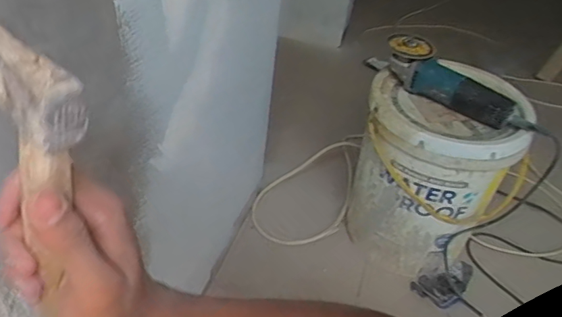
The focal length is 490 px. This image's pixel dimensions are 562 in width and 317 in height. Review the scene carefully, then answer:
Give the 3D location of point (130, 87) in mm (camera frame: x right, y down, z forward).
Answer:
(-152, -72, 499)

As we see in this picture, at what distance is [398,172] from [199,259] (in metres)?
0.42

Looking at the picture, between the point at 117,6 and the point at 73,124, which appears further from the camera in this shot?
the point at 117,6

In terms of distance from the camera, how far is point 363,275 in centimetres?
105.7

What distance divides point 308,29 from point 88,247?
169.4cm

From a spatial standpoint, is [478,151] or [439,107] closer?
[478,151]

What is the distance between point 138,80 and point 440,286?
78.2 cm

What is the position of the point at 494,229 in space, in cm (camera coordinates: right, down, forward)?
(49.8, 16.5, 115.0)

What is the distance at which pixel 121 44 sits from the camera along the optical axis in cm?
46.2

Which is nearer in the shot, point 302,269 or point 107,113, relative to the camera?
point 107,113

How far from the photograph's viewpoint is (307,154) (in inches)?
52.45

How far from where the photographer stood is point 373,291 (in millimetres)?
1036

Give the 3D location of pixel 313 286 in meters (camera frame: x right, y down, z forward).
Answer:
(0.070, 0.274, 1.054)

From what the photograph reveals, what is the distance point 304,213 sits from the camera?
1.32 metres

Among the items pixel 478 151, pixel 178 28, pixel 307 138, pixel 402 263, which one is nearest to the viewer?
pixel 178 28

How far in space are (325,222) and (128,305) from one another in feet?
3.39

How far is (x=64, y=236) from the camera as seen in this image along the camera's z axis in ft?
0.84

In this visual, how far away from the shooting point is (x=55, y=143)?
0.23 meters

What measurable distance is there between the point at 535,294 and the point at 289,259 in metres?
0.53

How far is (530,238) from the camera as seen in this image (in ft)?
3.76

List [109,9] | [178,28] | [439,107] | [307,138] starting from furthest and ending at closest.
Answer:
[307,138] > [439,107] > [178,28] > [109,9]

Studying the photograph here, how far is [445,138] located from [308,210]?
53.6 centimetres

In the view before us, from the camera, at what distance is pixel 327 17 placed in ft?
5.76
